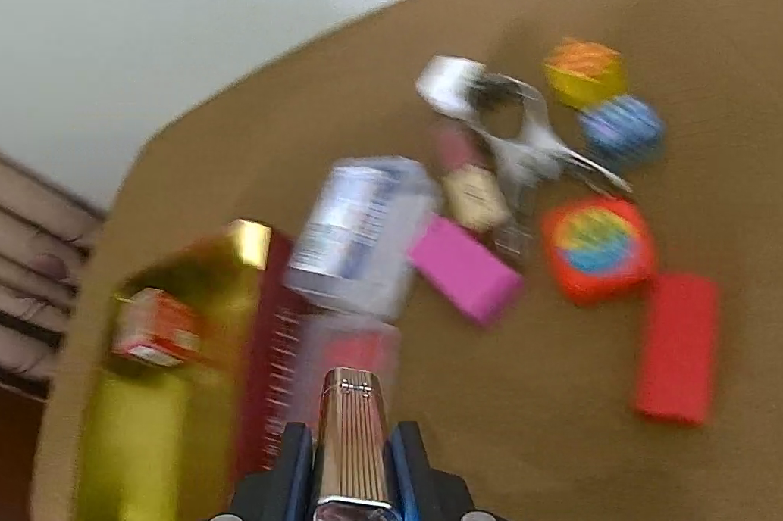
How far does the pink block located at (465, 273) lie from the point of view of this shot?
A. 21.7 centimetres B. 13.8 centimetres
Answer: A. 21.7 centimetres
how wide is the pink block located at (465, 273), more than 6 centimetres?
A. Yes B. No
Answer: B. No
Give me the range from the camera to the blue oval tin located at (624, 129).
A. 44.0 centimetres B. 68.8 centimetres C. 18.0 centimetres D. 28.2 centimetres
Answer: C. 18.0 centimetres
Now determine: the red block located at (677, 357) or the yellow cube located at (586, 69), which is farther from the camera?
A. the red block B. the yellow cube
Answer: B. the yellow cube
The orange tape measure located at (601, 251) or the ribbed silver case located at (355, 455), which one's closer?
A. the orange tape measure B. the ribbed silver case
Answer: B. the ribbed silver case
